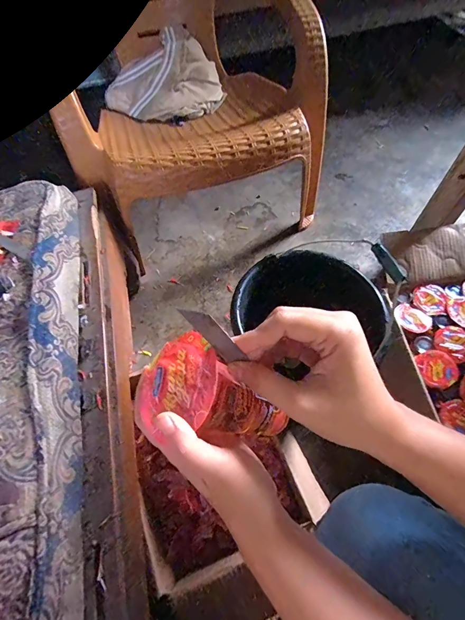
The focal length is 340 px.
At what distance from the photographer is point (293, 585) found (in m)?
0.20

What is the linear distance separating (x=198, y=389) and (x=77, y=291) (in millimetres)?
404

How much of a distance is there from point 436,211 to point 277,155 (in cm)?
38.9

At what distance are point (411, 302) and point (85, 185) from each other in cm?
73.9

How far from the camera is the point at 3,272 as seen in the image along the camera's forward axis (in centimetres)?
50.7

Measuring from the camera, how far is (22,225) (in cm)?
54.7

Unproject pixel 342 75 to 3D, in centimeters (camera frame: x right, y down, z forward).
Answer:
(36.9, -79.1, 112.8)

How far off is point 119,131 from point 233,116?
0.27 meters

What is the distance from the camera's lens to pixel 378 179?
1.12 m

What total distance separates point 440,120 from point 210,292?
99.4 cm

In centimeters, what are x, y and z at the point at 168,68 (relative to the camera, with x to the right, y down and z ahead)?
(-16.1, -60.4, 83.9)

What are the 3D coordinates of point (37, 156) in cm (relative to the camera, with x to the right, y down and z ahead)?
(-37.8, -29.8, 64.9)

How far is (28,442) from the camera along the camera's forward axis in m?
0.38

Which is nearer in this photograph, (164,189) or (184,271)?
(164,189)

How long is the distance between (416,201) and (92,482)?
3.551 feet

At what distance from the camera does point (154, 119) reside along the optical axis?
0.83 metres

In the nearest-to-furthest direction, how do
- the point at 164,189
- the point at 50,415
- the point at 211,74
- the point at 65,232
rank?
the point at 50,415
the point at 65,232
the point at 164,189
the point at 211,74

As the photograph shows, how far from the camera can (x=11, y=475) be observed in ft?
1.20

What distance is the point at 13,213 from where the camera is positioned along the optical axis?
56.4 centimetres

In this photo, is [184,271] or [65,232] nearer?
[65,232]

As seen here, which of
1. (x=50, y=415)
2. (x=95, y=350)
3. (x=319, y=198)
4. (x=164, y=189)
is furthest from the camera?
(x=319, y=198)

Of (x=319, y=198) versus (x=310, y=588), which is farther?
(x=319, y=198)

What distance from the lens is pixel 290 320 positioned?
0.20 meters
